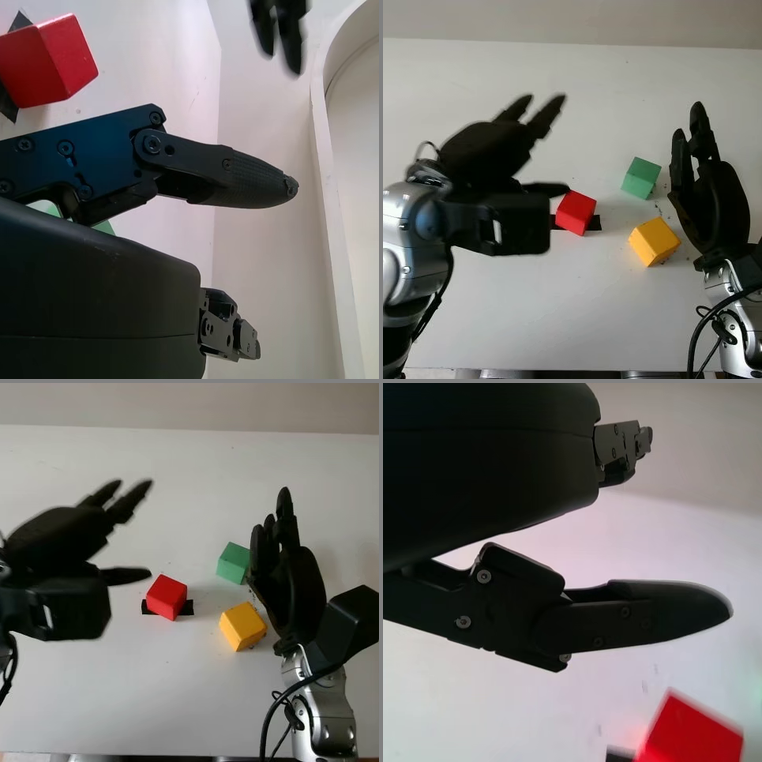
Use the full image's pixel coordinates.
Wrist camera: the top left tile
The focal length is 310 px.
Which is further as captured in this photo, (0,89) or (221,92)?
(221,92)

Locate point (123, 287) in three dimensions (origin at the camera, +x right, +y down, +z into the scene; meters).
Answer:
(-0.015, 0.022, 0.069)

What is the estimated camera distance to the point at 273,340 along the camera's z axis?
0.660 meters

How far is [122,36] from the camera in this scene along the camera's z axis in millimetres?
381

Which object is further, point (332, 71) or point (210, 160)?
point (332, 71)

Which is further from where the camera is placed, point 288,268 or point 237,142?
point 237,142

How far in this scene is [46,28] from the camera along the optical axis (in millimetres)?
187

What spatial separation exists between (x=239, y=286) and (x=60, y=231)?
2.282ft

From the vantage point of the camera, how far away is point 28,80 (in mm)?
202

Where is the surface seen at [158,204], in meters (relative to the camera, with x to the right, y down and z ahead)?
(-0.046, 0.021, 0.448)

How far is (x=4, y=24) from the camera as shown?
213 millimetres

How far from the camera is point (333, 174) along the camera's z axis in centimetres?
69.0

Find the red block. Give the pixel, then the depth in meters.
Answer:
[40, 59], 0.191 meters

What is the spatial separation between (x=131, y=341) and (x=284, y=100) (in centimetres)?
89.2

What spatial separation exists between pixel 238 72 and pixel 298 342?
0.717 m

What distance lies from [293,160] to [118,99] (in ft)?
1.848

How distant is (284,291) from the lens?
0.690 meters

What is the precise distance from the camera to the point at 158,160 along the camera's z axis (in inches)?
3.63
